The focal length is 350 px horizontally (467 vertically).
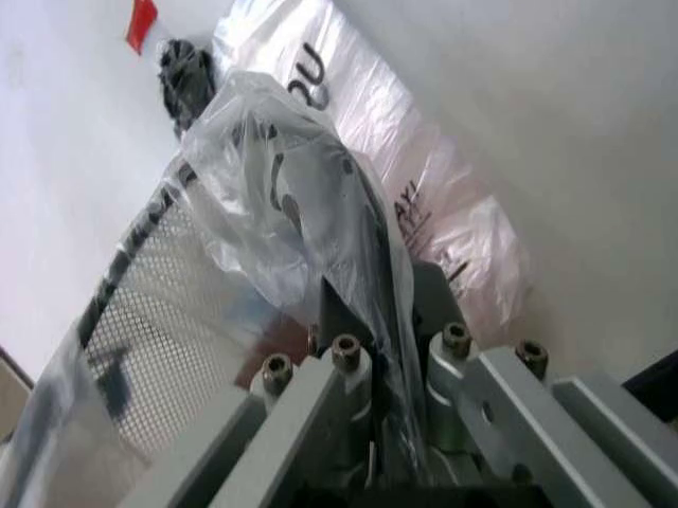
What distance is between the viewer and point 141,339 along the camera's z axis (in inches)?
7.96

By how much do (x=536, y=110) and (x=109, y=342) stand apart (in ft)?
1.217

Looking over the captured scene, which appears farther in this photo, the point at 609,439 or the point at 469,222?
the point at 469,222

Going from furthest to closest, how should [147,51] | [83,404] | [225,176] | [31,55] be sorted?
[31,55]
[147,51]
[83,404]
[225,176]

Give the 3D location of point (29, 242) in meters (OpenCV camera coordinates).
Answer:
(-0.580, -0.019, 0.642)

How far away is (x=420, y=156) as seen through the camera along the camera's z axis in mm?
330

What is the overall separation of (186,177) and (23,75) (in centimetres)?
54.4

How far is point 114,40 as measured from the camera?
1.453ft

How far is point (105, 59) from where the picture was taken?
45.6 centimetres

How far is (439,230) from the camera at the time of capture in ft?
1.128

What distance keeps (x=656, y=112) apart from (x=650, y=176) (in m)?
0.042

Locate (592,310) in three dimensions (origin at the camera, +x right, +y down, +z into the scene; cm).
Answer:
(27.3, 4.3, 36.2)

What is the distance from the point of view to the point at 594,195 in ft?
1.074

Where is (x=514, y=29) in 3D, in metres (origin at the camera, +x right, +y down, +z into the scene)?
(0.161, -0.154, 0.306)

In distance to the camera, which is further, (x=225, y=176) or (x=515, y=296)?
(x=515, y=296)

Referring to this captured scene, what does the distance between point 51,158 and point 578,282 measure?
75.3 centimetres

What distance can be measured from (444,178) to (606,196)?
15.6 centimetres

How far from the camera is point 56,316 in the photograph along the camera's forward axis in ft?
2.297

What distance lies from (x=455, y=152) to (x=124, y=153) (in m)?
0.459

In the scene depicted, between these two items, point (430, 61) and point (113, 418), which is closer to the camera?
point (113, 418)

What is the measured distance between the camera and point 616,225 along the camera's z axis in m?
0.330

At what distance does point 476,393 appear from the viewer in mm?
84

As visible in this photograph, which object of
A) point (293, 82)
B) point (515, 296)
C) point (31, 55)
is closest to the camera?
point (515, 296)
